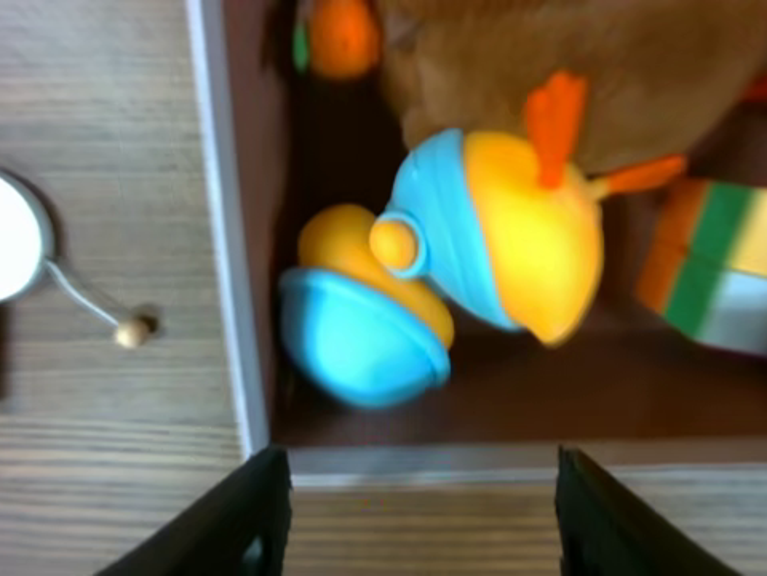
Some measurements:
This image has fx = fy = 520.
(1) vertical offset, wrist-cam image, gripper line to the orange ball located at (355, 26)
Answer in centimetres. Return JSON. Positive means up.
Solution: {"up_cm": 7.4}
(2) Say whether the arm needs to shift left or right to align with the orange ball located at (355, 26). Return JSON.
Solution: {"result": "left"}
